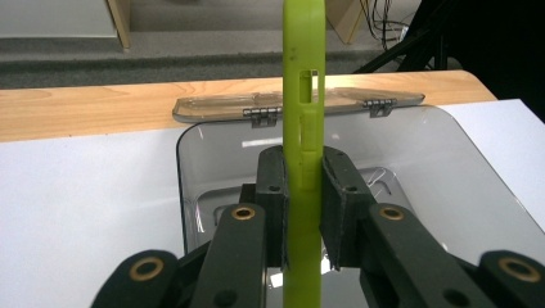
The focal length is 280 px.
Work out how far the lime-green phone case @ (302, 128) is from the camera's viewpoint. (Unit: mm)
=> 95 millimeters
What depth would a depth sensor at the camera report for the spot at pixel (441, 144) (mm)?
=> 254 millimeters
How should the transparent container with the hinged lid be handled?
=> Lift it with support from below and avoid straining the hinges, since the plastic could crack.
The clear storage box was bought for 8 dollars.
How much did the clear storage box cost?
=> 8 dollars
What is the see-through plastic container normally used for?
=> Storing things
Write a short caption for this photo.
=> A black gripper holds a thin lime-green object upright above a clear grey plastic container on a table.
